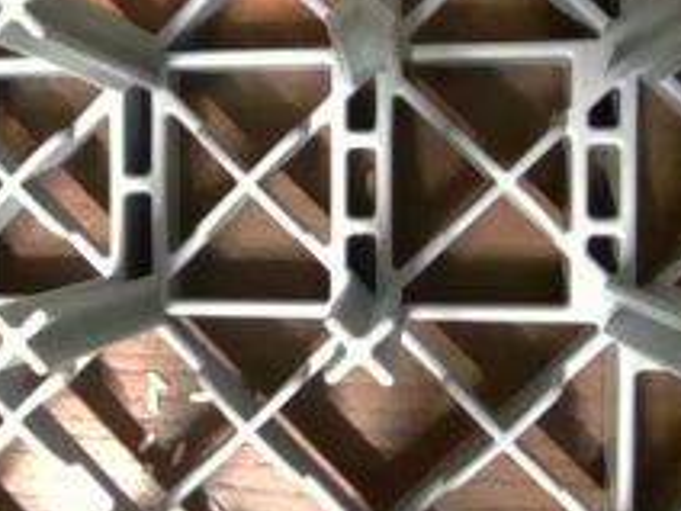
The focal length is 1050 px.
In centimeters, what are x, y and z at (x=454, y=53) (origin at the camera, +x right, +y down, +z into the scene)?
(2.3, -4.3, 22.7)

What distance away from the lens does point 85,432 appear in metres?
0.25

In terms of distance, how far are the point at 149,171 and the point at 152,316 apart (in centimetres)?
3.5

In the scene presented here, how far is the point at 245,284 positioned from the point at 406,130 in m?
0.05

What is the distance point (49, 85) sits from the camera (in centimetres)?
23.8

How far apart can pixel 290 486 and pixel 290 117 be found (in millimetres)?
86

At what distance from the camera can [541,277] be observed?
0.768ft

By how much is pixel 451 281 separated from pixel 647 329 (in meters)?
0.04

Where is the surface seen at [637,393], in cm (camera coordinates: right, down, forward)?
(6.2, 2.9, 23.5)

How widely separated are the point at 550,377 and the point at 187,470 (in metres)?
0.09

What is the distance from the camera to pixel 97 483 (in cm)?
23.5

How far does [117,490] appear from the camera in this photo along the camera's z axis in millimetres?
235

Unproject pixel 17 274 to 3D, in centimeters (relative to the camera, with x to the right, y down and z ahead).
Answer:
(-7.8, 0.5, 24.3)

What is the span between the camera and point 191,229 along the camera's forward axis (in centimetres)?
23.8

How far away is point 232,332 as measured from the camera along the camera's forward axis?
0.24 metres

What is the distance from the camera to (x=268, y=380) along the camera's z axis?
0.795ft

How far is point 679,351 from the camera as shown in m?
0.18

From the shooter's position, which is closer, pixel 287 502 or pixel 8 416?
pixel 8 416

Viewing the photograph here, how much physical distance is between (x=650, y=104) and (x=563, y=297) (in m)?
0.04
